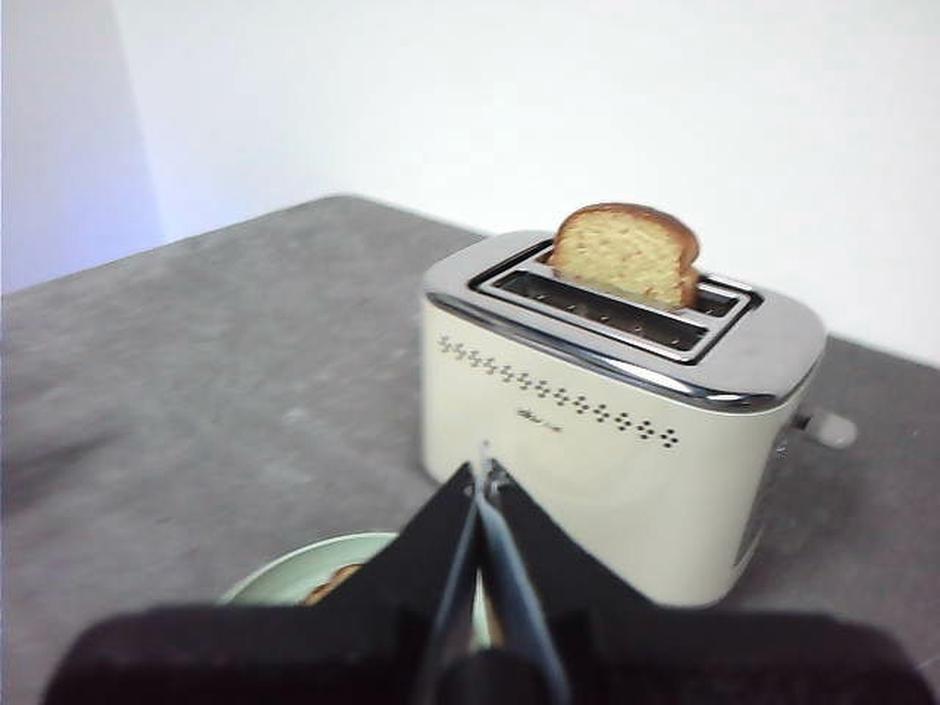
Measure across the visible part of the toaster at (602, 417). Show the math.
True size ≈ 23.3 cm
Opposite edges: (422, 372), (776, 461)
Size in pixels = √((776 − 422)² + (461 − 372)²) = 365 px
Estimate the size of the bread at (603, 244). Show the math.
True size ≈ 9.5 cm
Opposite edges: (557, 234), (690, 263)
Size in pixels = √((690 − 557)² + (263 − 234)²) = 136 px
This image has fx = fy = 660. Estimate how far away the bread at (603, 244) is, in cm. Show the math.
Distance = focal length × true size ÷ size in pixels = 660 × 9.5 ÷ 136 = 46.1 cm
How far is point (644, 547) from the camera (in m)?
0.40
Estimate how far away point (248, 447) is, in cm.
56.8
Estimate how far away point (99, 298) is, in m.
0.79
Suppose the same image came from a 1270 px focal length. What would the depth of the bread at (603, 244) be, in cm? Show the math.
Distance = focal length × true size ÷ size in pixels = 1270 × 9.5 ÷ 136 = 88.7 cm
